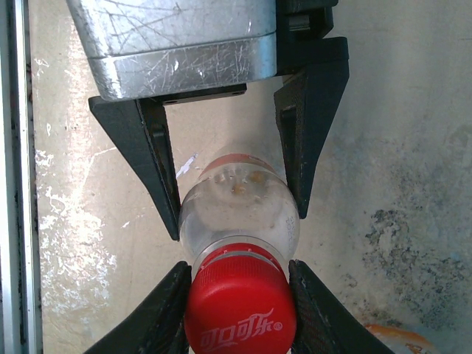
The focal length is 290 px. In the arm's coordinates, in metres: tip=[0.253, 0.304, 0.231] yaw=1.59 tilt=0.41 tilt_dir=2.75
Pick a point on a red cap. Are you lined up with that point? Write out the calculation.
Red cap: at (240, 313)
Where the gripper would land: (240, 273)
Gap right in the picture ≈ -0.003 m
Gap up in the picture ≈ -0.003 m
Picture right, in the arm's axes = (cos(yaw), sin(yaw)) = (cos(1.59), sin(1.59)) = (-0.019, 1.000)
Picture up, in the arm's axes = (-sin(yaw), cos(yaw)) = (-1.000, -0.019)
Move = gap right * picture right + gap up * picture up = -0.003 * (-0.019, 1.000) + (-0.003) * (-1.000, -0.019) = (0.003, -0.003) m
Target = tip + move = (0.253, 0.304) + (0.003, -0.003) = (0.256, 0.301) m
Distance to move = sqrt(0.003^2 + (-0.003)^2) = 0.004 m
Lined up (within 0.02 m)? 0.004 < 0.02, so yes
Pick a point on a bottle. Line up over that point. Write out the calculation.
Bottle: at (240, 221)
Where the gripper would land: (240, 273)
Gap right in the picture ≈ 0.004 m
Gap up in the picture ≈ 0.010 m
Picture right, in the arm's axes = (cos(yaw), sin(yaw)) = (cos(1.59), sin(1.59)) = (-0.019, 1.000)
Picture up, in the arm's axes = (-sin(yaw), cos(yaw)) = (-1.000, -0.019)
Move = gap right * picture right + gap up * picture up = 0.004 * (-0.019, 1.000) + 0.010 * (-1.000, -0.019) = (-0.010, 0.004) m
Target = tip + move = (0.253, 0.304) + (-0.010, 0.004) = (0.243, 0.308) m
Distance to move = sqrt((-0.010)^2 + 0.004^2) = 0.011 m
Lined up before moving (within 0.02 m)? 0.011 < 0.02, so yes
